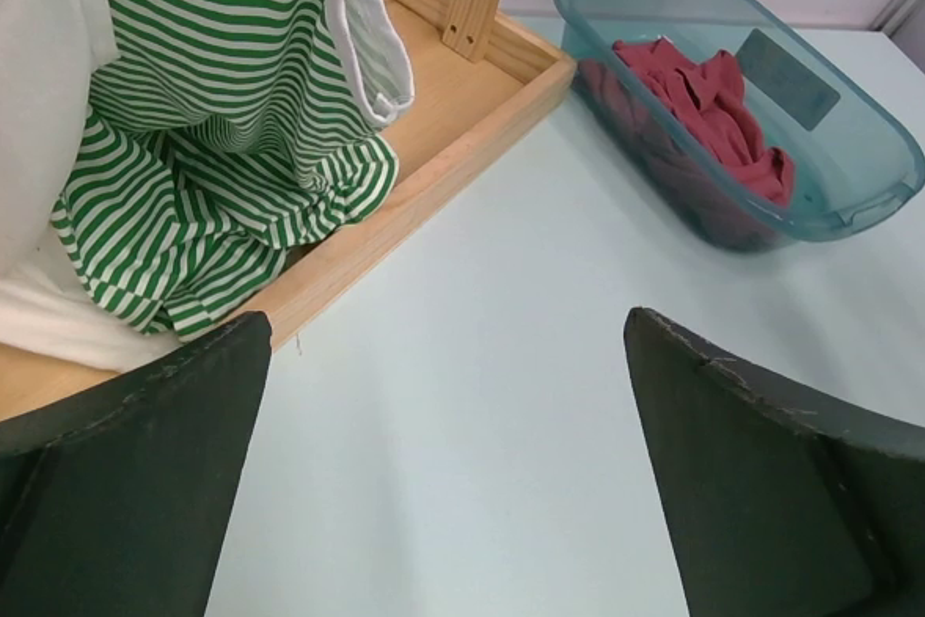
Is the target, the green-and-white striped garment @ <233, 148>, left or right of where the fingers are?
left
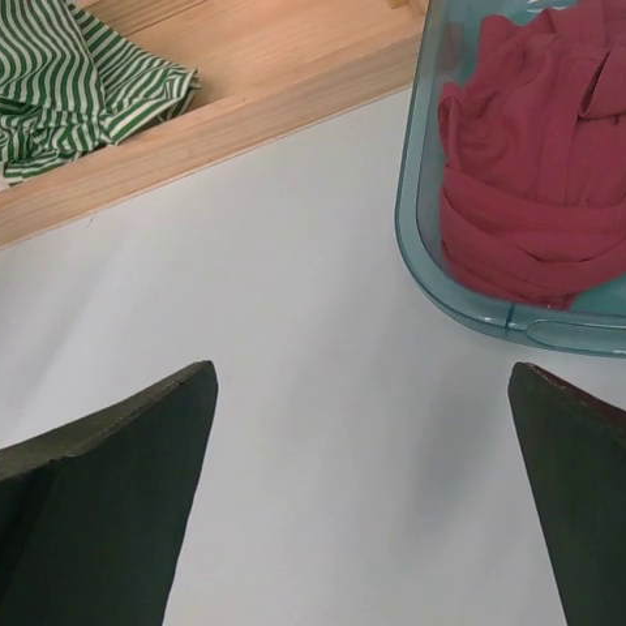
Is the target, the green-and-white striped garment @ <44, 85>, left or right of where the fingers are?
left
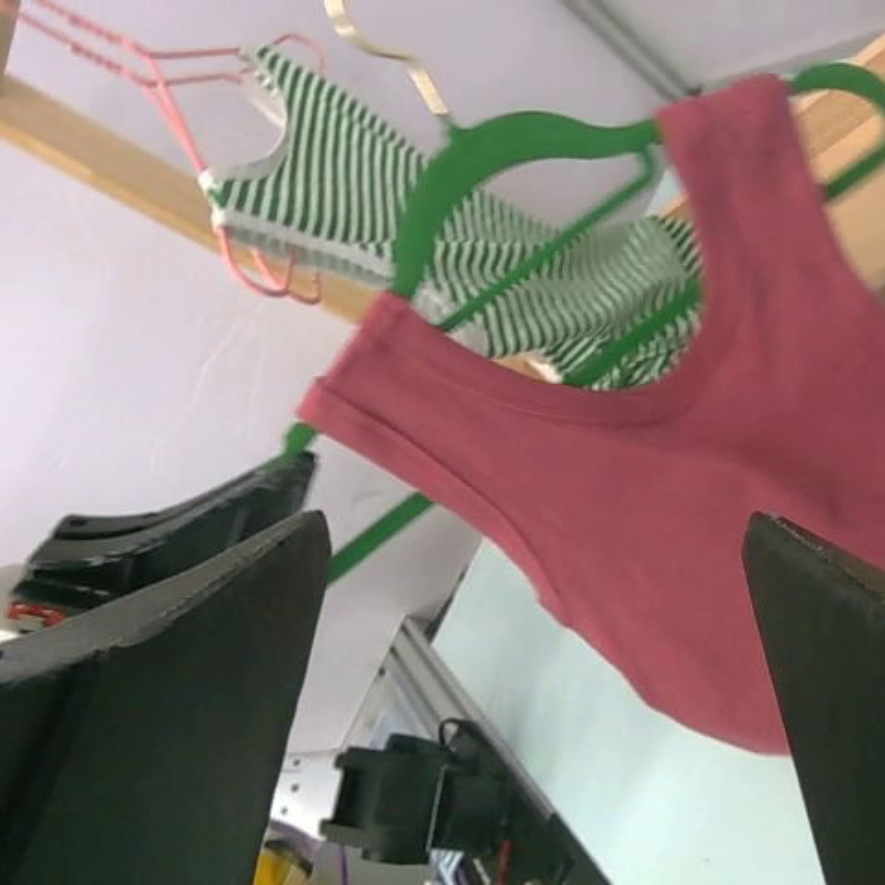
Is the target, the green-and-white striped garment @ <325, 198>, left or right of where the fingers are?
left
